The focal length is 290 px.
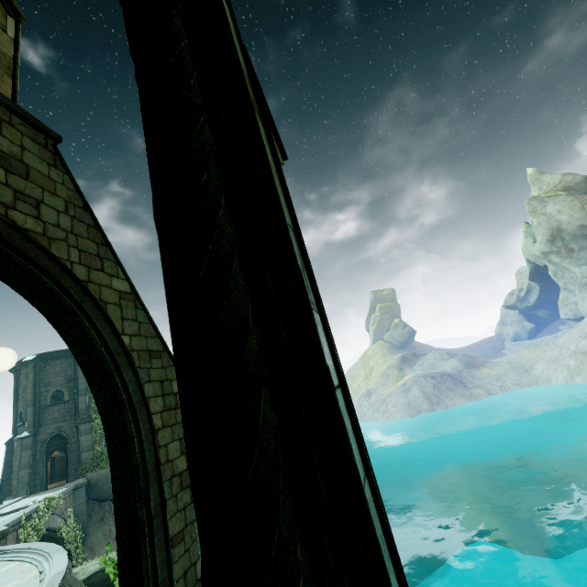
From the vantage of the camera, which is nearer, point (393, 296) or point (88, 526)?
point (88, 526)

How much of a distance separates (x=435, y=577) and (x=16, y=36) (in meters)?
22.0

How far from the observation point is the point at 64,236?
4.97 m

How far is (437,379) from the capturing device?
41500 mm

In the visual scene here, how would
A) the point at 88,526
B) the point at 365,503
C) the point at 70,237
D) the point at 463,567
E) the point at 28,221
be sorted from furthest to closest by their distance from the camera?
the point at 88,526
the point at 463,567
the point at 70,237
the point at 28,221
the point at 365,503

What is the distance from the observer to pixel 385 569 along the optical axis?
1126 mm

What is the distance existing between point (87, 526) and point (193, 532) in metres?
20.6

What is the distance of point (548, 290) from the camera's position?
58500 mm

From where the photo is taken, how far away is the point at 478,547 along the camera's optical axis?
11.6 meters

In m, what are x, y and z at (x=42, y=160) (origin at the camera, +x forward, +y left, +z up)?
(5.05, 4.32, 2.28)

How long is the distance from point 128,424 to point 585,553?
49.8 feet

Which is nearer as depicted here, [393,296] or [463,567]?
[463,567]

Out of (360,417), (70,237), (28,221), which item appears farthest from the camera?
(360,417)

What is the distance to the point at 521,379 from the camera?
124 feet

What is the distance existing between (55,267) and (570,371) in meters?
46.0

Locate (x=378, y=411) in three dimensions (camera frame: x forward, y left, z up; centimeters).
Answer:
(4256, -1230, -1709)

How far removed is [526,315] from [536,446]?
41556 mm

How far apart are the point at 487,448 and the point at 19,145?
3827 cm

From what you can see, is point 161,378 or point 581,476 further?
point 581,476

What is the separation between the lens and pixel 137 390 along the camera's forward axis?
544 cm

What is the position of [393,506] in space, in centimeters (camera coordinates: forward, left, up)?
(2777, -950, -2017)

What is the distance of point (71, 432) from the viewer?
72.9 ft

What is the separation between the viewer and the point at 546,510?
67.5 feet
